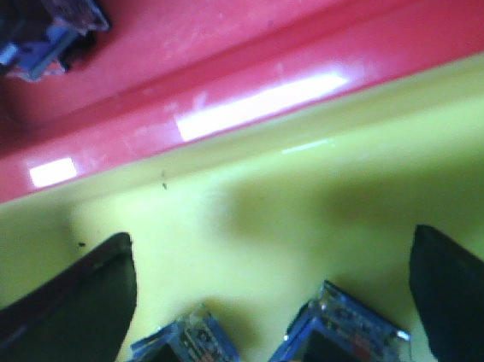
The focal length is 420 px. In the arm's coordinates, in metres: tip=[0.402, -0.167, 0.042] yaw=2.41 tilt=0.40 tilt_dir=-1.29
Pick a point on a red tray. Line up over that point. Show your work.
Red tray: pixel (208, 54)
Going straight down, the gripper lands at: (306, 232)
Error right in the picture: about -0.031 m
Error up in the picture: about 0.058 m
Picture right, in the arm's axes = (cos(yaw), sin(yaw)) = (cos(2.41), sin(2.41)) = (-0.744, 0.668)
Picture up, in the arm's axes = (-sin(yaw), cos(yaw)) = (-0.668, -0.744)
Move = error right * picture right + error up * picture up = -0.031 * (-0.744, 0.668) + 0.058 * (-0.668, -0.744) = (-0.016, -0.064) m
New position = tip + move = (0.402, -0.167) + (-0.016, -0.064) = (0.386, -0.231) m
Length of the move = sqrt((-0.016)^2 + (-0.064)^2) = 0.066 m
Lined up to begin with (within 0.02 m)? 0.066 >= 0.02, so no
